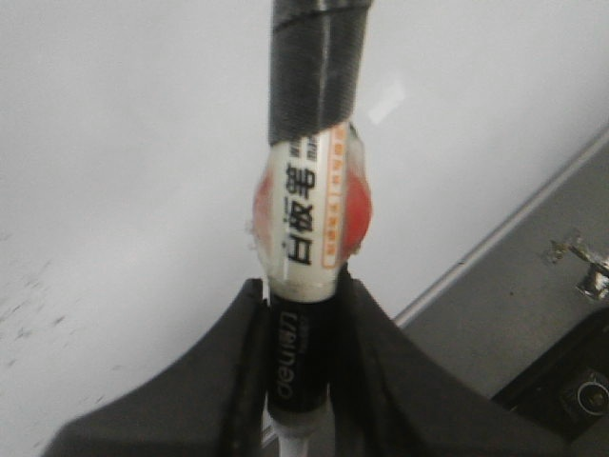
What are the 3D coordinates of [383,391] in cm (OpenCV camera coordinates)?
(1.2, 2.9, 7.4)

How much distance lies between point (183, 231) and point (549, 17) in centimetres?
27.7

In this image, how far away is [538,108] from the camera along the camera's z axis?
348 mm

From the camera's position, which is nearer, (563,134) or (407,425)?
(407,425)

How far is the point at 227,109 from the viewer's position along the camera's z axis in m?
0.253

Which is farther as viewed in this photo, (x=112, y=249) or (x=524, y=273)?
(x=524, y=273)

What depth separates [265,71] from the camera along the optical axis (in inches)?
9.90

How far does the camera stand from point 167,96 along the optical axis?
9.32 inches

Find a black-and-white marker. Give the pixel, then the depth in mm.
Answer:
(309, 205), 94 mm

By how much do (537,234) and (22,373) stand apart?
1011mm

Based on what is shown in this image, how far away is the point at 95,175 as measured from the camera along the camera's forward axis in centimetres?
24.1

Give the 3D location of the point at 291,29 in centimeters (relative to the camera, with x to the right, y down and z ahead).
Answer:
(-0.2, -3.2, 8.4)

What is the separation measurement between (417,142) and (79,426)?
0.286 meters

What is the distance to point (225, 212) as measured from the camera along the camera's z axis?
0.931ft

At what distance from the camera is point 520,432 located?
0.063 metres

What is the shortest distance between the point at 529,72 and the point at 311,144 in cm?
29.6

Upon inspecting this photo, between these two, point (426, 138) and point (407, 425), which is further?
point (426, 138)

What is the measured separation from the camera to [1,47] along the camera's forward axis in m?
0.199
